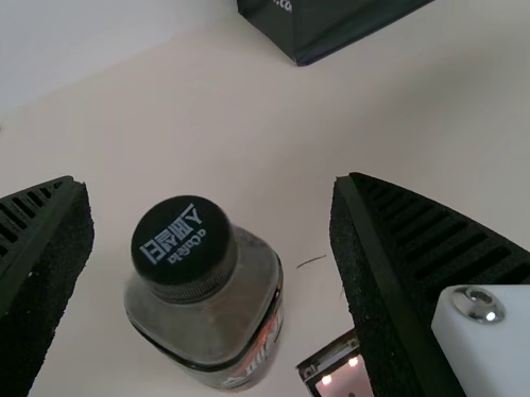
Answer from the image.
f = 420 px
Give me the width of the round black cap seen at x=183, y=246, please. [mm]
37
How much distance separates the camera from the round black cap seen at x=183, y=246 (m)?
0.152
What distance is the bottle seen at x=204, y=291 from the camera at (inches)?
6.0
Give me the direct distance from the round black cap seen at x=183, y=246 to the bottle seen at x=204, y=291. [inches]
0.7
